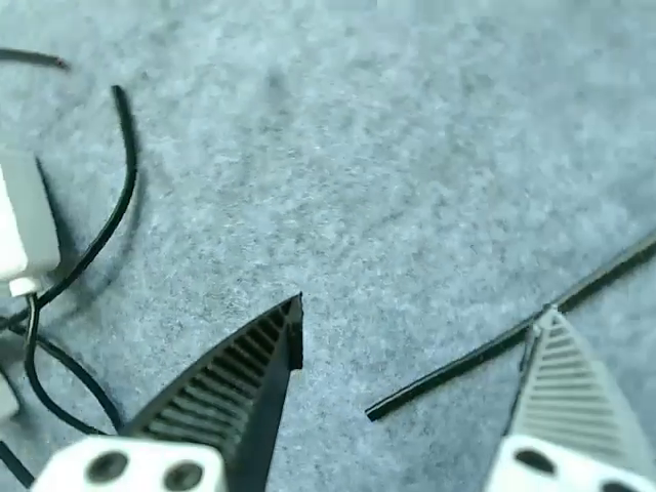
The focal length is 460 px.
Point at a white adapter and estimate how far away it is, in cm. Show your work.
Position in the image: (28, 233)
Endpoints: (30, 155), (30, 292)
Size in pixels = 292 − 155 = 137 px
Real size ≈ 5.4 cm
Distance = focal length × real size ÷ size in pixels = 460 × 5.4 ÷ 137 = 18.1 cm
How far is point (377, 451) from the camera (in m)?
0.182
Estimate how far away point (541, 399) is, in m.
0.091
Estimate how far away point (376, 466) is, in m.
0.184
